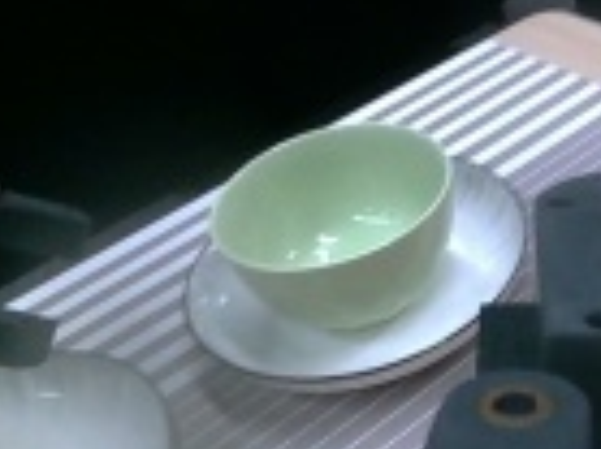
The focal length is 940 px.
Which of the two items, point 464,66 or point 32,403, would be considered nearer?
point 32,403

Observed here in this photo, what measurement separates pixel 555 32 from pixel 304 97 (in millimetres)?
1030

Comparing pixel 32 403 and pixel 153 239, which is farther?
pixel 153 239

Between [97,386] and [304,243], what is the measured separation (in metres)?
0.125

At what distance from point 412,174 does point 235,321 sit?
0.118m

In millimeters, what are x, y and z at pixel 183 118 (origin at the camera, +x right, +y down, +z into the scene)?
(-176, -171, 1588)

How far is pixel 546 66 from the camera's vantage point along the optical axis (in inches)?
25.86

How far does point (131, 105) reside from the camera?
1.529 metres

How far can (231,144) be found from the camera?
5.459 feet

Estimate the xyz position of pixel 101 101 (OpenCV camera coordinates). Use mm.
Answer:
(-283, -185, 1501)

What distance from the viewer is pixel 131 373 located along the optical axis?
18.21 inches

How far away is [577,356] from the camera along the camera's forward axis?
7.7cm

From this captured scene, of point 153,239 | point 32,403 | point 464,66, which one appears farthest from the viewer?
point 464,66

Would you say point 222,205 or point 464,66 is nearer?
point 222,205

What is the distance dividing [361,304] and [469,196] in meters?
0.108

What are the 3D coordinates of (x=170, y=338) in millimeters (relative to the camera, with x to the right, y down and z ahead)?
(-66, 61, 540)

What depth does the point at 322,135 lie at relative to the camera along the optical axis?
0.521 m

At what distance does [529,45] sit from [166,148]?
0.982 m

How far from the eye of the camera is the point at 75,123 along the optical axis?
4.895 feet

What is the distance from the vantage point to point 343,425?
447mm

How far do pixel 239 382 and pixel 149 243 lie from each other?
0.158m

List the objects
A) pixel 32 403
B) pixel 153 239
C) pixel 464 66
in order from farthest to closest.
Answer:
1. pixel 464 66
2. pixel 153 239
3. pixel 32 403

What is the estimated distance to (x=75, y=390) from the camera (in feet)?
1.580
